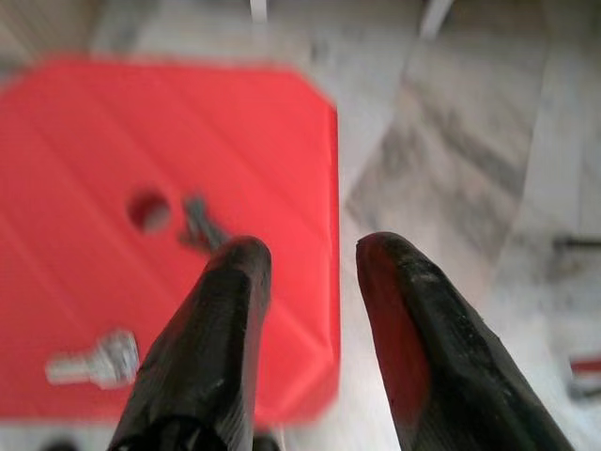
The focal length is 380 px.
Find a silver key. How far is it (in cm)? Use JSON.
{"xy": [95, 361], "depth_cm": 22.3}
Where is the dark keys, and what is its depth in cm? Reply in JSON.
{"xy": [198, 221], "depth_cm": 26.2}
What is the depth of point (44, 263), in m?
0.25
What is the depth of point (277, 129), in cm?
29.2
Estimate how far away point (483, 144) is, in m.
0.83
